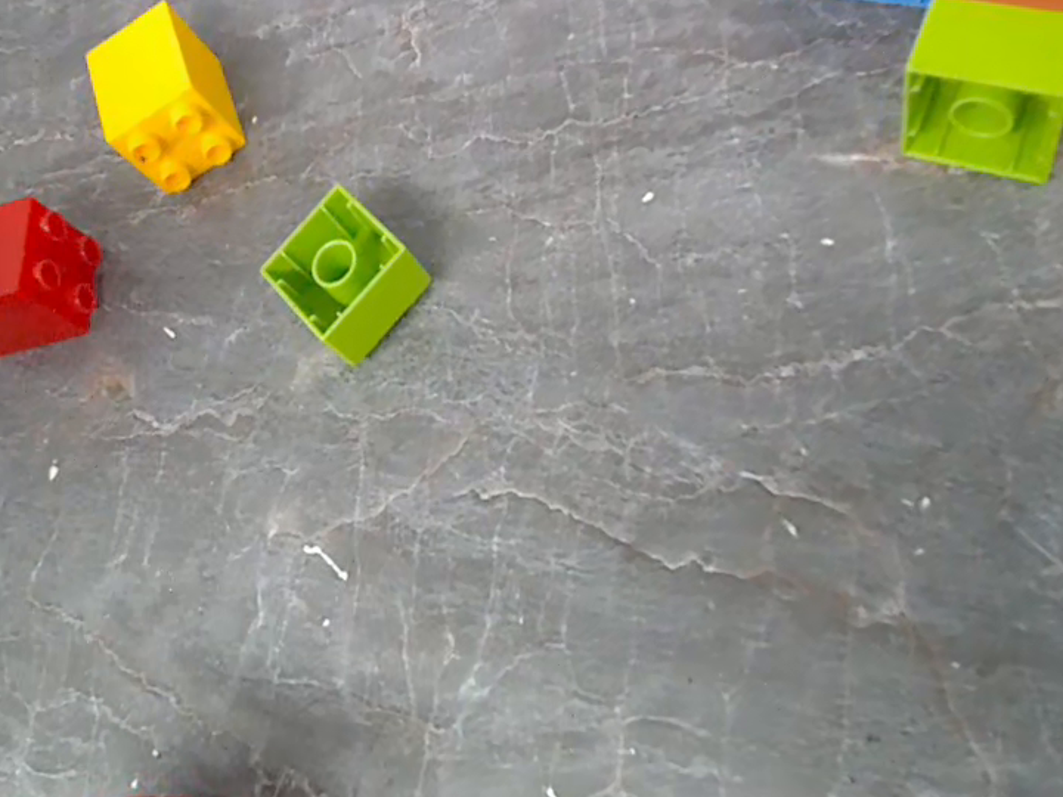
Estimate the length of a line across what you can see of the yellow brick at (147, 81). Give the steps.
Real size ≈ 4.9 cm
Opposite edges: (115, 35), (209, 167)
Apparent size = √((209 - 115)² + (167 - 35)²) = 162 px
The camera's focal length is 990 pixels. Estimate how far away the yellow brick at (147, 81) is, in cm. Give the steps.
Distance = focal length · real size / apparent size = 990 · 4.9 / 162 = 29.9 cm
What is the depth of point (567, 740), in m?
0.221
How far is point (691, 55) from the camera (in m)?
0.275
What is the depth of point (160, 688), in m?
0.264
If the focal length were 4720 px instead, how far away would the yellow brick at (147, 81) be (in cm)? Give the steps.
Distance = focal length · real size / apparent size = 4720 · 4.9 / 162 = 142.8 cm
